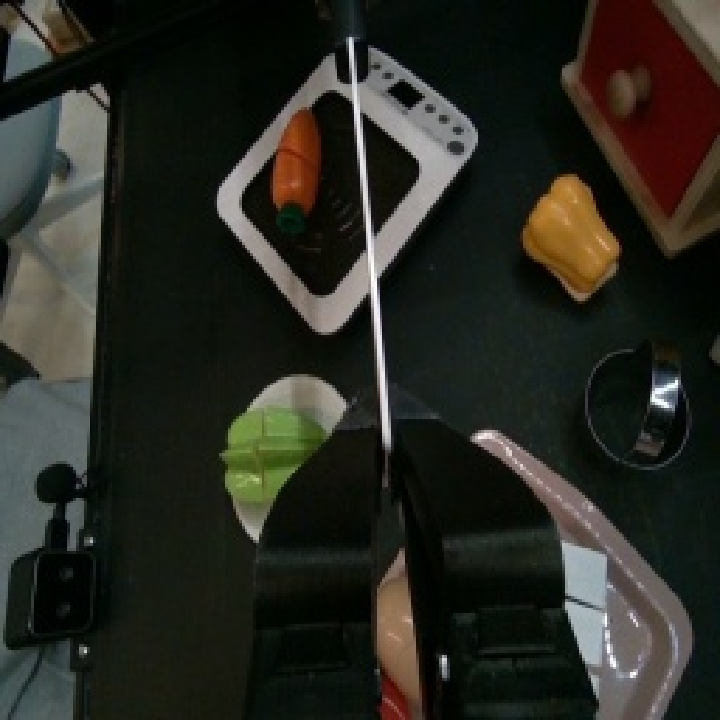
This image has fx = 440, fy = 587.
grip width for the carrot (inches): 1.6
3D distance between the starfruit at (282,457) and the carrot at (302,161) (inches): 8.2
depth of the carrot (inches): 15.9
